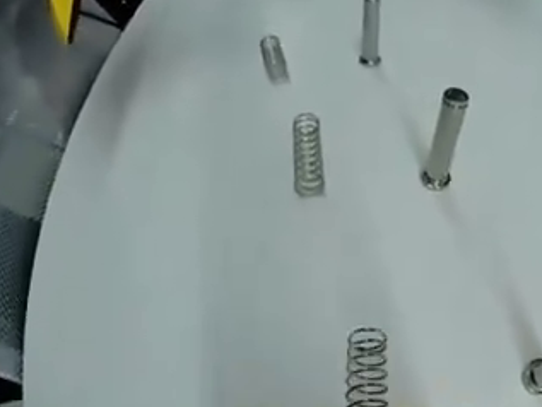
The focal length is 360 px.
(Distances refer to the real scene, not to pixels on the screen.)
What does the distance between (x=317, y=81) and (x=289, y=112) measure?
39mm

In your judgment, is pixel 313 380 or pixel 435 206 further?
pixel 435 206

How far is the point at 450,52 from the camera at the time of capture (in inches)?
10.28

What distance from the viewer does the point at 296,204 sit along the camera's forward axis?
0.616 ft

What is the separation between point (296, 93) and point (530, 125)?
0.538 ft

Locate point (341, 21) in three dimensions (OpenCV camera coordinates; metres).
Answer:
(0.058, -0.178, 0.316)

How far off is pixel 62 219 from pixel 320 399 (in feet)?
0.671

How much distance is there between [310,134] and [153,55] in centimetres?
22.9

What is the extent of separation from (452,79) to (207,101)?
18.1 centimetres

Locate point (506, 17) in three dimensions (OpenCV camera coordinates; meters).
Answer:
(0.243, -0.223, 0.305)

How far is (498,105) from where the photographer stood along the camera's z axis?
0.696 ft

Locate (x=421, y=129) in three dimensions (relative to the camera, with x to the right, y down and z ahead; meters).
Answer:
(0.090, -0.048, 0.207)

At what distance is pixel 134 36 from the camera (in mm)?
401

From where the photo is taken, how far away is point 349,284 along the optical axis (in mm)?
155

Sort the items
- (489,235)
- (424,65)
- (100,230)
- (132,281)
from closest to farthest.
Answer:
(489,235)
(132,281)
(100,230)
(424,65)

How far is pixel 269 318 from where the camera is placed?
0.501 feet

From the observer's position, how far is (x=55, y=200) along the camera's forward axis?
0.785 ft

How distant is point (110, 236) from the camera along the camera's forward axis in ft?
0.667

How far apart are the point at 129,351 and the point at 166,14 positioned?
0.424 meters

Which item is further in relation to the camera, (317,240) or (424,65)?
(424,65)

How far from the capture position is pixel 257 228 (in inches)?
7.22

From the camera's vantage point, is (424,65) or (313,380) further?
(424,65)

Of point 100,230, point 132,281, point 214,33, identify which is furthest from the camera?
point 214,33
